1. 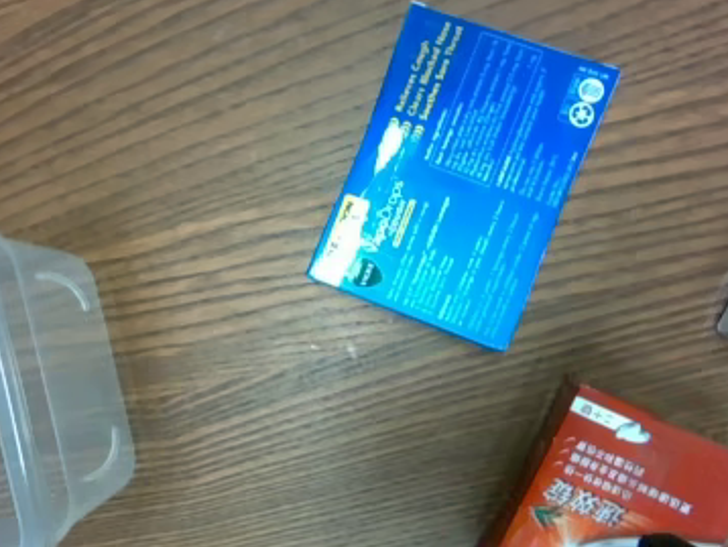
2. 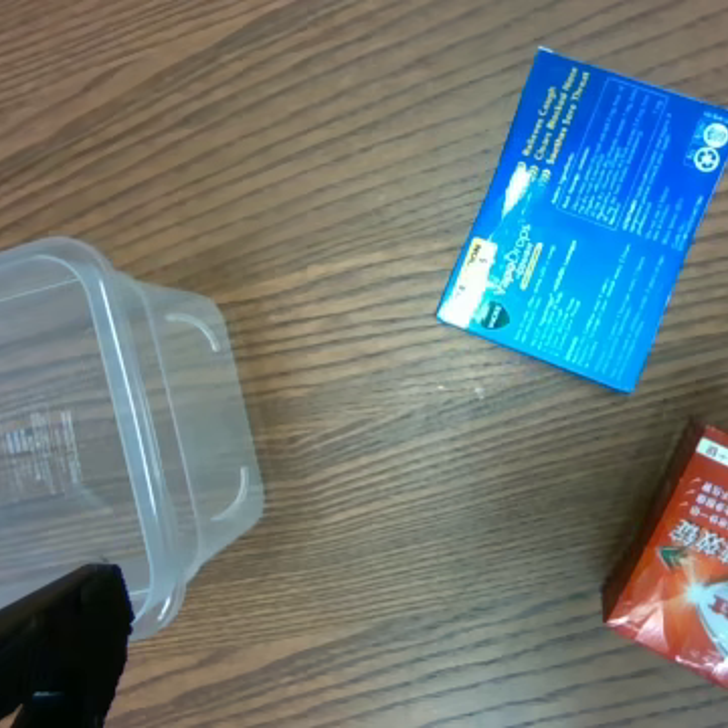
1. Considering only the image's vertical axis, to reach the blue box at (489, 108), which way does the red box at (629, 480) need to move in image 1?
Up
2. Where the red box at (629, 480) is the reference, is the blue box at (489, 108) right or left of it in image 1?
Left
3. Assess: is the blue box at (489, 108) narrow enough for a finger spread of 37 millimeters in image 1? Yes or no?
No
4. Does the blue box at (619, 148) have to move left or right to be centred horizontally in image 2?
Left
